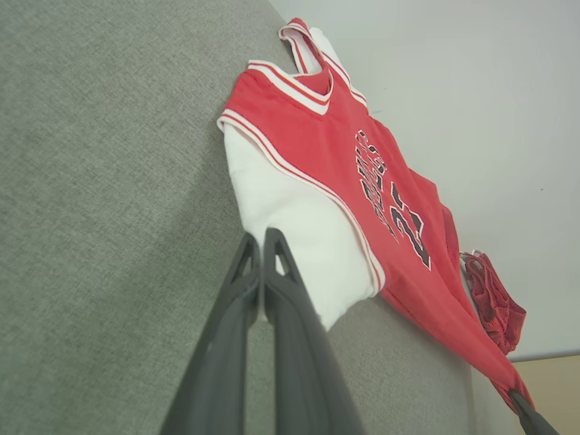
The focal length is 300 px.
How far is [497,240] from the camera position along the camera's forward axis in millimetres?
855

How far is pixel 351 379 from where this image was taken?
0.672 feet

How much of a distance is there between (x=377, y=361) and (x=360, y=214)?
0.387ft

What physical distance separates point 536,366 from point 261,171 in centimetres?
154.2

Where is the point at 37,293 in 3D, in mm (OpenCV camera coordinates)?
(-92, 28, 94)

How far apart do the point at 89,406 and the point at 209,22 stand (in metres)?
0.25

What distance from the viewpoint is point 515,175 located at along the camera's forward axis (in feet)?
2.35

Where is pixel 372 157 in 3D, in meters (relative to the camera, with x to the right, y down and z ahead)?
(0.089, -0.065, 0.333)

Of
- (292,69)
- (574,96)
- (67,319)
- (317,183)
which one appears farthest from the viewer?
(574,96)

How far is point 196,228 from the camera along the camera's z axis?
0.497 feet

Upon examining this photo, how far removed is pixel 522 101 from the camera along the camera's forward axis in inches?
23.93

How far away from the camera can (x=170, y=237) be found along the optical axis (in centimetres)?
13.9

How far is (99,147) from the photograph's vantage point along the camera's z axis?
0.13 meters

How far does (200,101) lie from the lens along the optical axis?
0.588ft

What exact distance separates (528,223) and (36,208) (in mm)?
1001

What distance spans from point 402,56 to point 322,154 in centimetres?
45.8

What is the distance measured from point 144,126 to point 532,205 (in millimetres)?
914

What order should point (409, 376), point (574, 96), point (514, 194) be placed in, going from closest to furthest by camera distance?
point (409, 376)
point (574, 96)
point (514, 194)

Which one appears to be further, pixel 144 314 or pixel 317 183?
pixel 317 183

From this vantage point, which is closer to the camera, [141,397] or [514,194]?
[141,397]

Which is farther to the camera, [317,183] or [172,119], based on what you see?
[317,183]

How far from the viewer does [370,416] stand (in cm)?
20.7

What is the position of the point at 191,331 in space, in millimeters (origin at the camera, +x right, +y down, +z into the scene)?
(-48, 55, 136)
